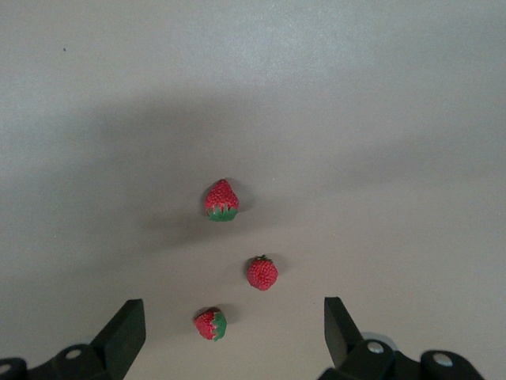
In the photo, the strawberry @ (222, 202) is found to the left of the gripper.
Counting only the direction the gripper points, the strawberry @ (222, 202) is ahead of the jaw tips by 13.4 cm.
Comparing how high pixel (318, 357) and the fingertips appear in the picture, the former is lower.
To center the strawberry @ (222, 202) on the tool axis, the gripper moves 1.9 cm left and 3.4 cm up.
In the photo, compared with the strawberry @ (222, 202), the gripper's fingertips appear lower.
